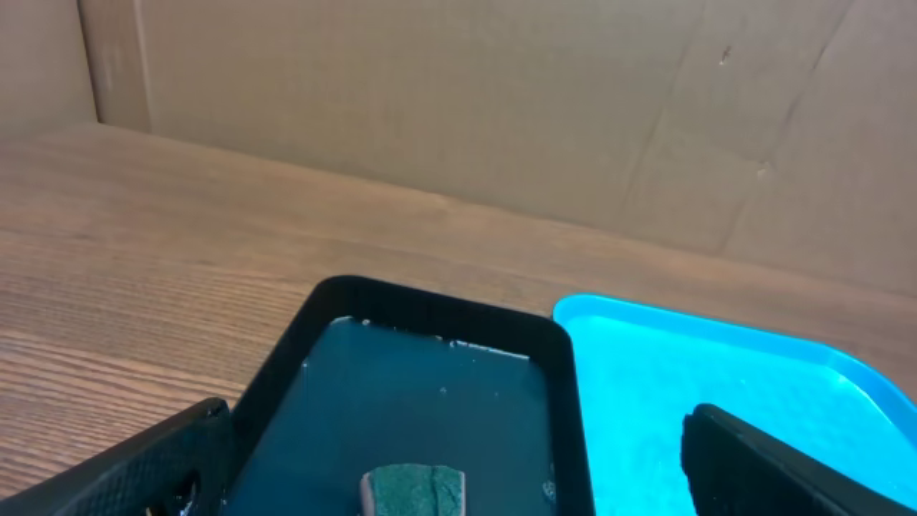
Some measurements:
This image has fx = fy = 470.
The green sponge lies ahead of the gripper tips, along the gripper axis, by 8 cm.
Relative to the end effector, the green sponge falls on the left.
